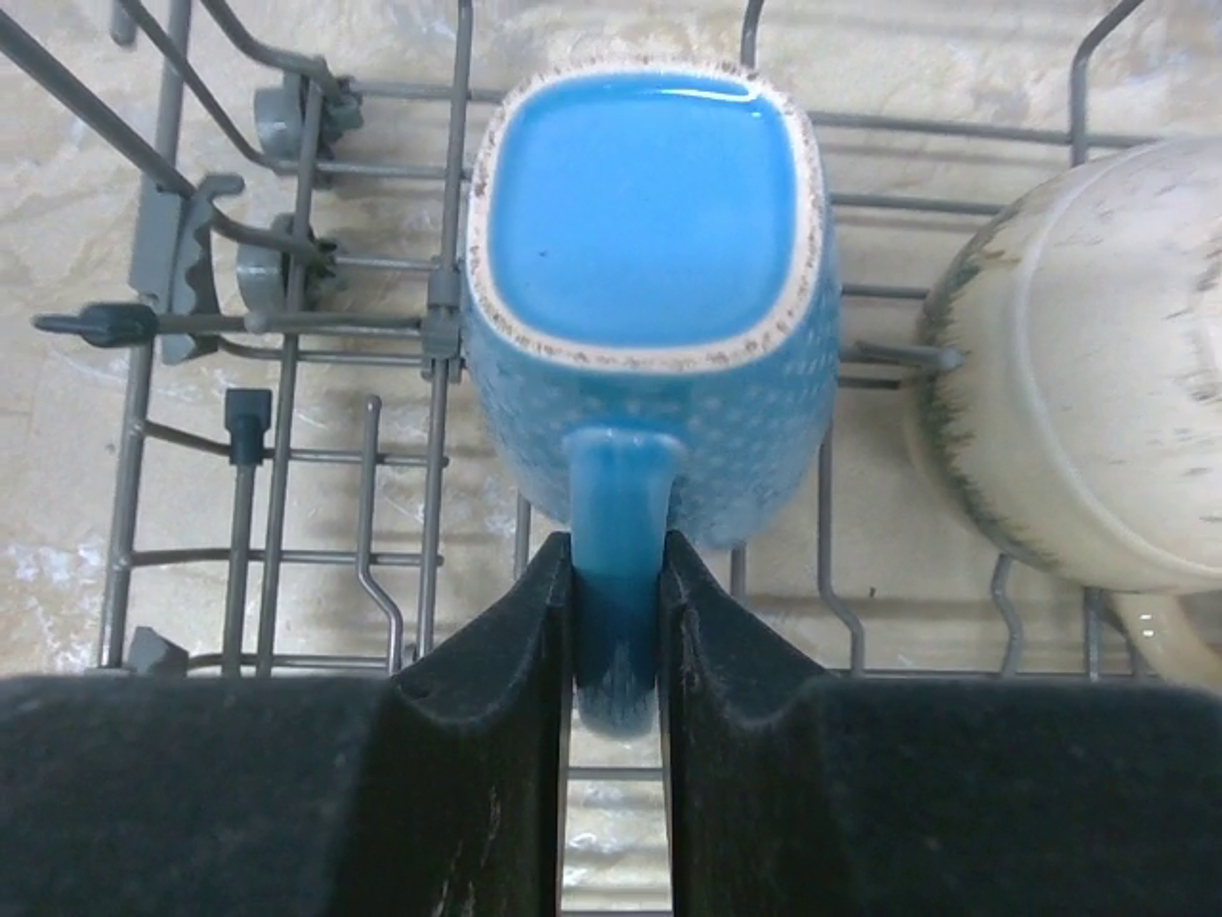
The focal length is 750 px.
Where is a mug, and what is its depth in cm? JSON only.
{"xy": [652, 314], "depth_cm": 10.3}
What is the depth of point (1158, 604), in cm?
19.6
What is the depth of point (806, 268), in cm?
10.5
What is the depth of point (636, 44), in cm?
26.5
